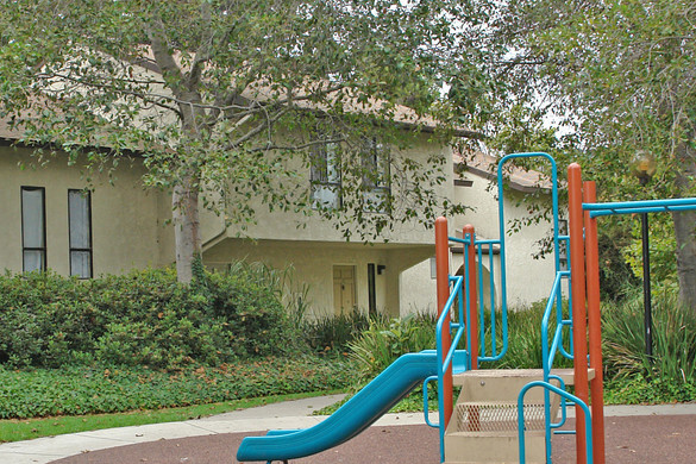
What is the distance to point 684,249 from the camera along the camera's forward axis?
1882cm

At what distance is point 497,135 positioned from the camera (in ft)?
62.8

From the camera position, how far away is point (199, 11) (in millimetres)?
17350

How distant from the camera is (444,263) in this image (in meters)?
9.12

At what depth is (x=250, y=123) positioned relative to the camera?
20.8 m

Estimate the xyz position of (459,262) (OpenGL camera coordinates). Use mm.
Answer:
(2957, -817, -29579)

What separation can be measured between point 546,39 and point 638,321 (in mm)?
4184

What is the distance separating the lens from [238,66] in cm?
1770

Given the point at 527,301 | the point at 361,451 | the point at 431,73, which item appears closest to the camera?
the point at 361,451

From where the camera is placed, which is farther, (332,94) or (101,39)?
(332,94)

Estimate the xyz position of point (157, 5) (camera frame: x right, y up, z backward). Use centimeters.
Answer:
(-310, 370, -1713)

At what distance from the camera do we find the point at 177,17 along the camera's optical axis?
58.2 feet

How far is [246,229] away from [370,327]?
16.9 ft

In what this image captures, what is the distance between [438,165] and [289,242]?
166 inches

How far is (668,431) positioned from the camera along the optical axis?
12120mm

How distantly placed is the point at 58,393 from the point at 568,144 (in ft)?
27.9

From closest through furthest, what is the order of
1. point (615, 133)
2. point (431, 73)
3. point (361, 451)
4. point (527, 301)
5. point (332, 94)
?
point (361, 451) → point (615, 133) → point (431, 73) → point (332, 94) → point (527, 301)

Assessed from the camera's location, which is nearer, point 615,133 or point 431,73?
point 615,133

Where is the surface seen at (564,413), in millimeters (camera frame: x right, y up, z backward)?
(1554, -1323, -8097)

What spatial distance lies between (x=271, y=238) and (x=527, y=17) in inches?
289

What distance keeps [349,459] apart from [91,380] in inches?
252

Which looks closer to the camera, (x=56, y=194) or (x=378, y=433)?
(x=378, y=433)

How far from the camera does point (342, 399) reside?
16.3 m
